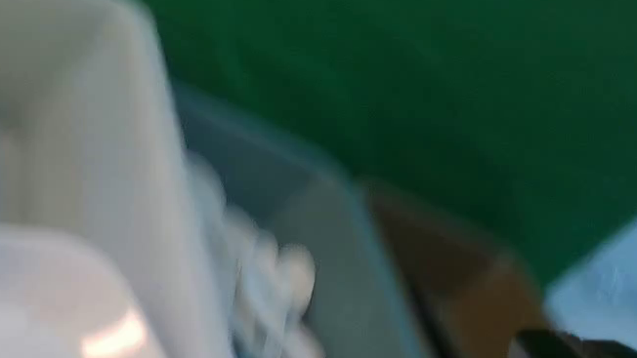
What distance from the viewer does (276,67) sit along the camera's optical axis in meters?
0.697

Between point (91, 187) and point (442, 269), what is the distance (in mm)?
469

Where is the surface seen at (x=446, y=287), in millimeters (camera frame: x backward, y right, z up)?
(-919, 131, -111)

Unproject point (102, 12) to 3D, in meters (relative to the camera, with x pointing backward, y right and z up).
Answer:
(-0.589, -0.147, 0.114)

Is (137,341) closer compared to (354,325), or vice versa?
(137,341)

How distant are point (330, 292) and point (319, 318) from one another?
0.90 inches

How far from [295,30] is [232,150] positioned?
0.121 meters

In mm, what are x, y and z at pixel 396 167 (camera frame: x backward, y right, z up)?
(-798, 69, 11)

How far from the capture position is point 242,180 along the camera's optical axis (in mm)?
758

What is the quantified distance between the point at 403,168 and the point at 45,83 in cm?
33.5

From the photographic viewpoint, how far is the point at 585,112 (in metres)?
0.794

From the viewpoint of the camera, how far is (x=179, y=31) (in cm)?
65.5

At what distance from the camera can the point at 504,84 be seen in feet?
2.468

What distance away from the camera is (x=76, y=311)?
376 mm

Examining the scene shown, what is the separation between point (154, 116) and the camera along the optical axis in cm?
50.2

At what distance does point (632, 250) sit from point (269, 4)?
1003mm

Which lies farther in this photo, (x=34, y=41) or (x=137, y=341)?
(x=34, y=41)

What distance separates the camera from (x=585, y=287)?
120.7 centimetres

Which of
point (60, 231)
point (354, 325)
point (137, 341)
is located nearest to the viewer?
point (137, 341)

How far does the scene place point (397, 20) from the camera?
68.7 centimetres

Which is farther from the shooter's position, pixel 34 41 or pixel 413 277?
pixel 413 277

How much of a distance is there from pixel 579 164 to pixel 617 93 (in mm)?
84

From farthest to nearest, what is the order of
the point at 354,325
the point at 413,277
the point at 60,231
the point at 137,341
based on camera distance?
the point at 413,277 > the point at 354,325 > the point at 60,231 > the point at 137,341
